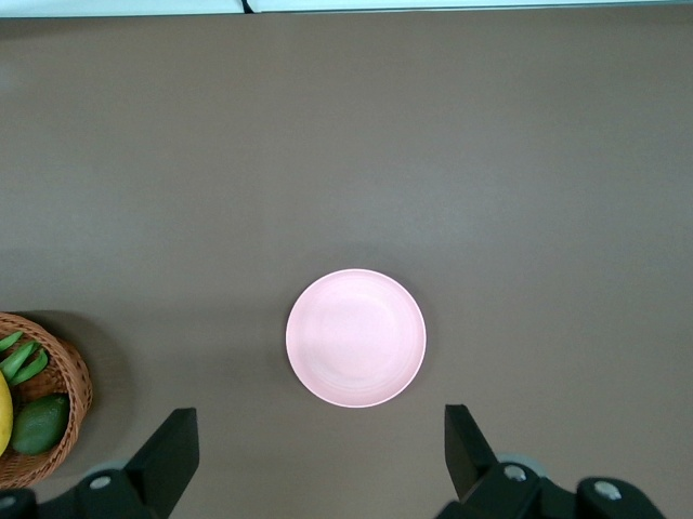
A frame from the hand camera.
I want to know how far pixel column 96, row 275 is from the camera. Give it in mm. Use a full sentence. Relative to the camera, pixel column 96, row 275 sits at a depth of 622 mm.
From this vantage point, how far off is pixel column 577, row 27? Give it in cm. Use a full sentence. From the lens, pixel column 577, row 27 is about 59.4 cm away.
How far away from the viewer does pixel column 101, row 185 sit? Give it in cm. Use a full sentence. The z-distance from the camera to pixel column 101, row 185 is 61.9 cm.
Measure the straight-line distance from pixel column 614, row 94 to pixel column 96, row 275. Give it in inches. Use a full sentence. The direct distance between pixel column 614, row 94 and pixel column 96, row 275 works out to 31.6 in.
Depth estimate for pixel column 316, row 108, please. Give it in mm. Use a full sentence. The z-distance from the camera to pixel column 316, row 108 is 607 mm.
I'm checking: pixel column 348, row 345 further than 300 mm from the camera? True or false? true
